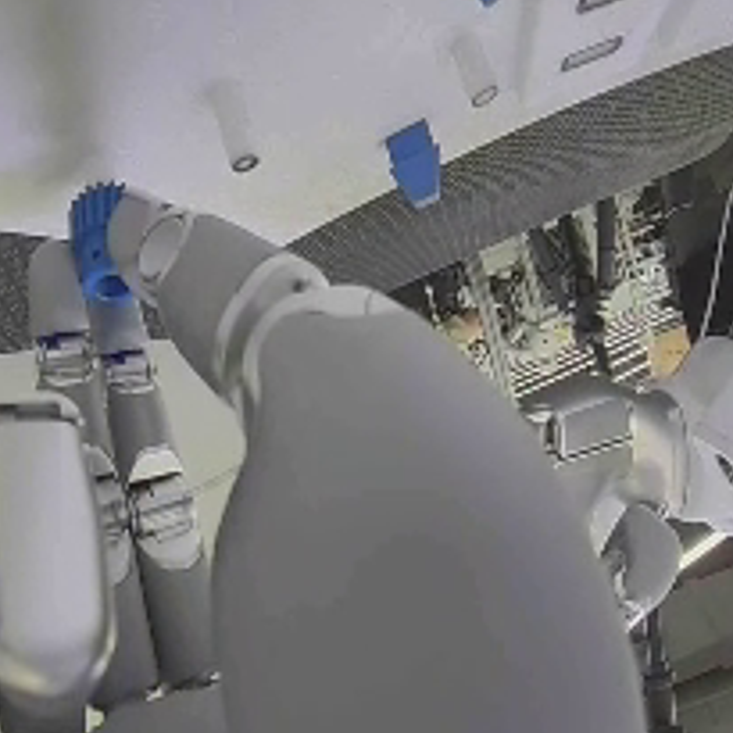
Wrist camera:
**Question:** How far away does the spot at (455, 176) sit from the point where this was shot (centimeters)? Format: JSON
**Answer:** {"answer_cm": 29.4}

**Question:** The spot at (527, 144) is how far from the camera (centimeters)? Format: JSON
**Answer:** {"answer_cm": 27.9}

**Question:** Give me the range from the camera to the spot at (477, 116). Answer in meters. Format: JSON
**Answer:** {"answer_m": 0.207}

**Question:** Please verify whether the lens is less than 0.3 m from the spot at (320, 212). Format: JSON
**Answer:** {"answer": true}

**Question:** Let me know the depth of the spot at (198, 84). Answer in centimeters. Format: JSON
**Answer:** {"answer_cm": 11.3}

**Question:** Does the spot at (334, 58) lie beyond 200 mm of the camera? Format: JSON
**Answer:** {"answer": false}

